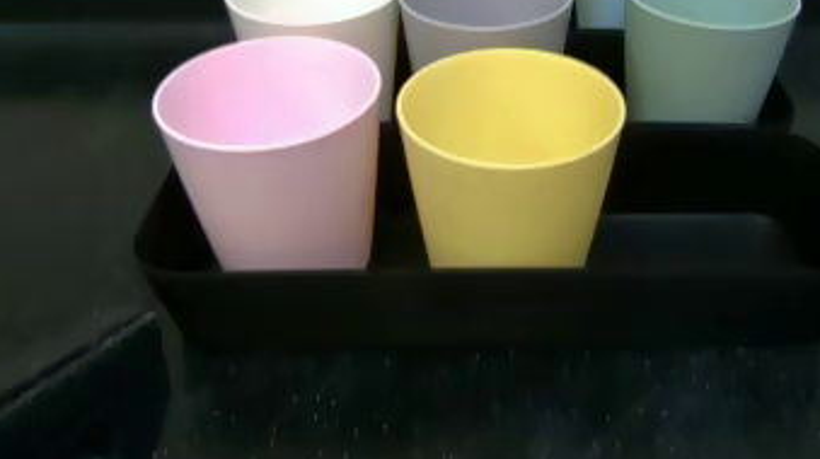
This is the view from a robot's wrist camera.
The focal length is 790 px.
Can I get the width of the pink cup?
65 mm

